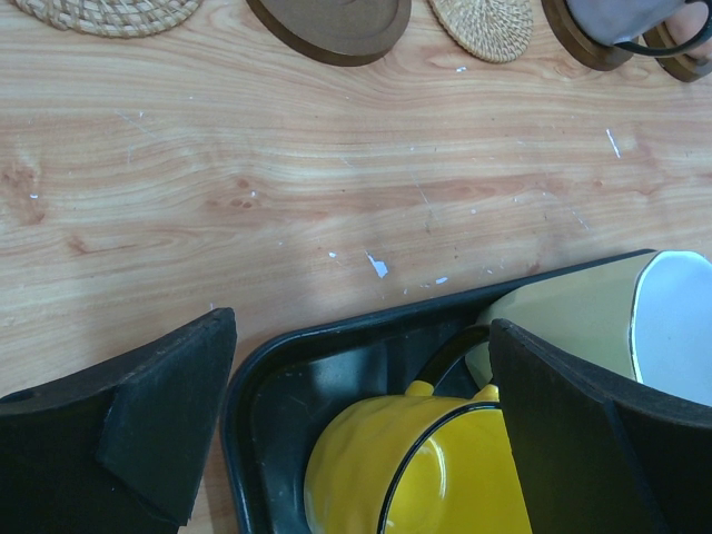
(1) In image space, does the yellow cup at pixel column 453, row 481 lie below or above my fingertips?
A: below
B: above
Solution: A
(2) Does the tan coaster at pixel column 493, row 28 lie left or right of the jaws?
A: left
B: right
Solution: B
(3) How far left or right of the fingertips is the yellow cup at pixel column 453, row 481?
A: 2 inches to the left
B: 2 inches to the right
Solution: B
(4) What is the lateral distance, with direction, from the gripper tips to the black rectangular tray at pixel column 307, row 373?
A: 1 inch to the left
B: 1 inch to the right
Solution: A
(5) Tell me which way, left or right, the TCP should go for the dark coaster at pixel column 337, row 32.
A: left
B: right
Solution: A
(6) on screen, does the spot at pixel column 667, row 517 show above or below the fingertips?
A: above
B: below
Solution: B
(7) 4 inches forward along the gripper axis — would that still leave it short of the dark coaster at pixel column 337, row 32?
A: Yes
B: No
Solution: A
